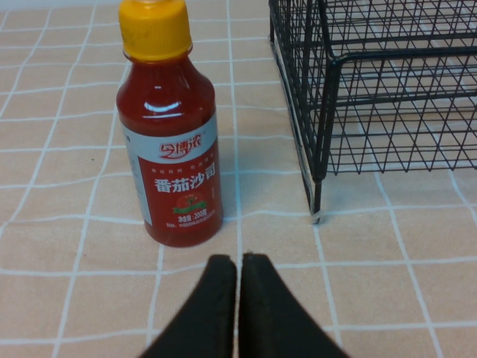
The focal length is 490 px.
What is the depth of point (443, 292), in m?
0.28
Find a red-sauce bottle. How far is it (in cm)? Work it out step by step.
Position in the image: (166, 102)
Opposite edges: (117, 110), (214, 100)
Size in pixels = √((214 - 117)² + (110 - 100)²) = 98 px
True size ≈ 4.9 cm
Distance from the camera = focal length × true size / size in pixels = 490 × 4.9 / 98 = 24.5 cm
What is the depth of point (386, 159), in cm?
34.5
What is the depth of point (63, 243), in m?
0.31
